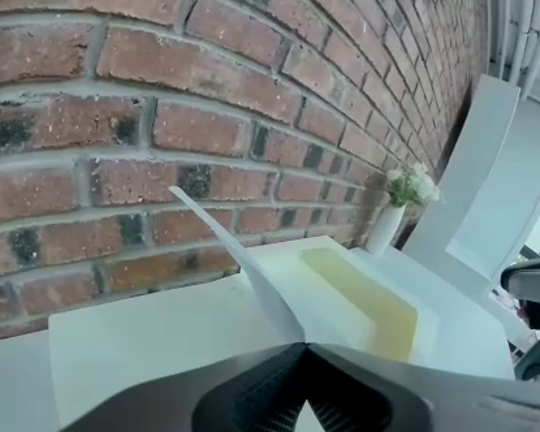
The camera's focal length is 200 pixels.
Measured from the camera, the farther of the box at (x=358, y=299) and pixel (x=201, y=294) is the box at (x=358, y=299).
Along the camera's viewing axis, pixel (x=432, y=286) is 49.1 cm out.
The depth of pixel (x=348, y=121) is 34.3 cm.
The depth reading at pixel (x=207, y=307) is 26.5 cm.
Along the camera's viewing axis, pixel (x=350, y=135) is 36.5 cm out.
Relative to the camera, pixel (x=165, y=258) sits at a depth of 25.0 cm.
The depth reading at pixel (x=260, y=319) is 26.9 cm.
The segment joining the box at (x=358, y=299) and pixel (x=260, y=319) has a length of 20.0 cm.
